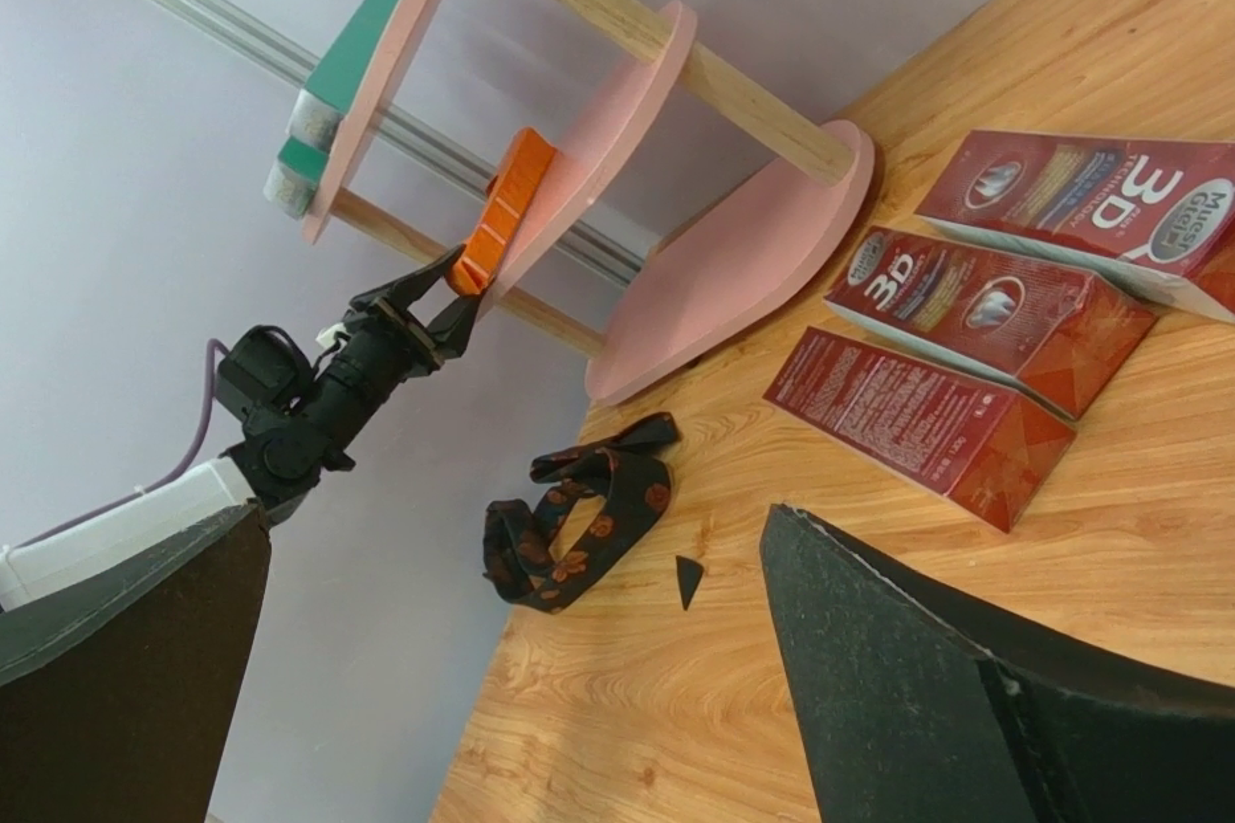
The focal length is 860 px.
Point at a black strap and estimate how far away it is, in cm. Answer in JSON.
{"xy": [610, 468], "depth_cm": 68.7}
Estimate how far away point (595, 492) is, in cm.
77.1
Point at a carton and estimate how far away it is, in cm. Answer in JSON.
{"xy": [1010, 316], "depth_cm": 39.8}
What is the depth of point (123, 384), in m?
0.85
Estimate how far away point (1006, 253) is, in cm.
41.9
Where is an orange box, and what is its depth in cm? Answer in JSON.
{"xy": [516, 183], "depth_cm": 75.9}
